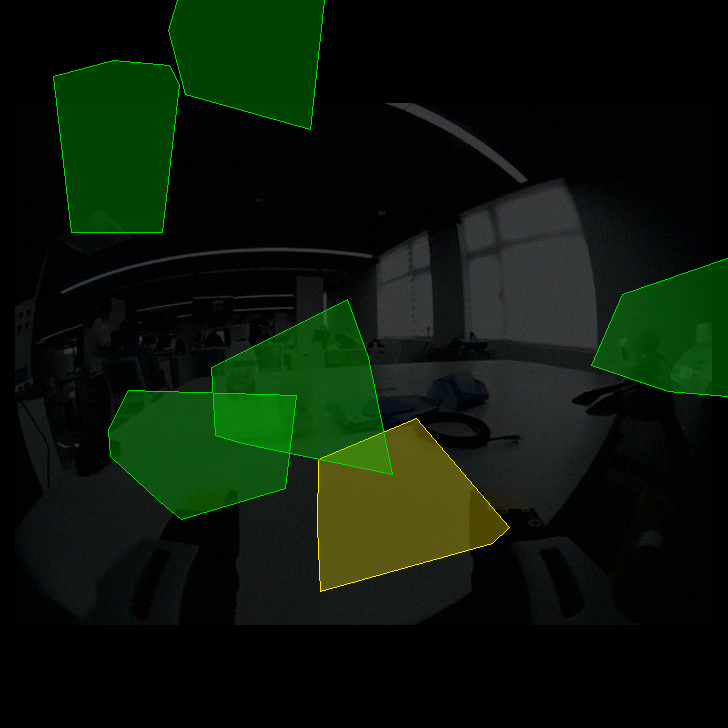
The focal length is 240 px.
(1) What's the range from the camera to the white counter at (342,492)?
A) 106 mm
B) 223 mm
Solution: B) 223 mm
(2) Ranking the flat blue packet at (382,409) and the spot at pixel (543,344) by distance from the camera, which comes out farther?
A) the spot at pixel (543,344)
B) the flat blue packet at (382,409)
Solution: A) the spot at pixel (543,344)
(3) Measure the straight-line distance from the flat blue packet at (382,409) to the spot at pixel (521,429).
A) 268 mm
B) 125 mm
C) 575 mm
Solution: A) 268 mm
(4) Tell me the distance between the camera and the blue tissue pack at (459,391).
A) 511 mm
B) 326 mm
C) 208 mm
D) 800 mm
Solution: A) 511 mm
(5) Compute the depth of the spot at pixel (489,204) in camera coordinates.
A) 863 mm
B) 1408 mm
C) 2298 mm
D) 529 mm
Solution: C) 2298 mm
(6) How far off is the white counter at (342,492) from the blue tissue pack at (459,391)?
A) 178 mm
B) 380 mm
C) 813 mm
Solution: B) 380 mm
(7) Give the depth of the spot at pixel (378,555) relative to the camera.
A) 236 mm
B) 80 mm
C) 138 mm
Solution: C) 138 mm
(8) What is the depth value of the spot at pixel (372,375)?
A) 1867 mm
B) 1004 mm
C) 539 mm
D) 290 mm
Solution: B) 1004 mm
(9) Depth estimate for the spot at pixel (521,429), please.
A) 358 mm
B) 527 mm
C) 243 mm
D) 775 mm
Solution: A) 358 mm
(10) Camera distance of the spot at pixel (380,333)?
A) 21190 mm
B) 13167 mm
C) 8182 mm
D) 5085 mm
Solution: D) 5085 mm
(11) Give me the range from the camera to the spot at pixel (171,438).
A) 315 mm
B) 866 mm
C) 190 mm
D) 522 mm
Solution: A) 315 mm
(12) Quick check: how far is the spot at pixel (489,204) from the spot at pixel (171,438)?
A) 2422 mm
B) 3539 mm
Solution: B) 3539 mm
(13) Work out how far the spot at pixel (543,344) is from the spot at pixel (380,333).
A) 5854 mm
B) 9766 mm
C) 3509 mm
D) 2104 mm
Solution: C) 3509 mm
